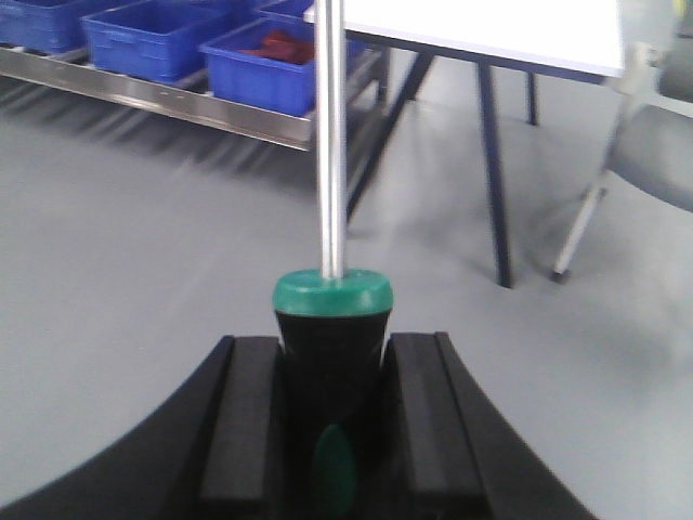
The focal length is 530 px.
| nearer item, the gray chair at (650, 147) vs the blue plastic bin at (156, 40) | The gray chair. |
